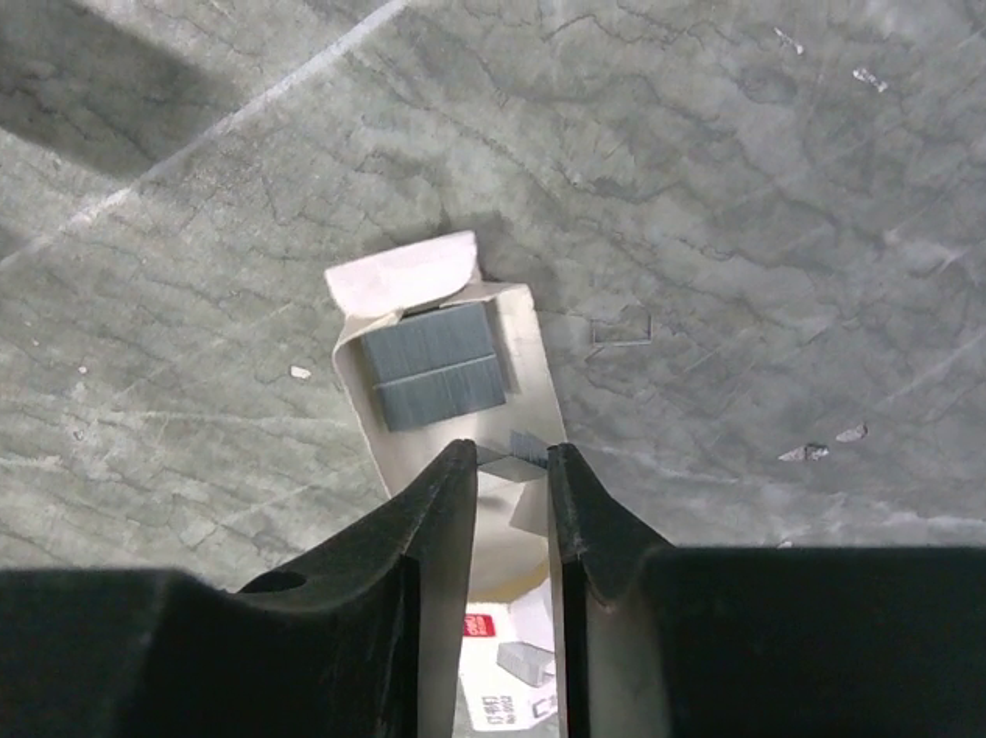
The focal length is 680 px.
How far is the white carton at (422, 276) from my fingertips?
4.4 centimeters

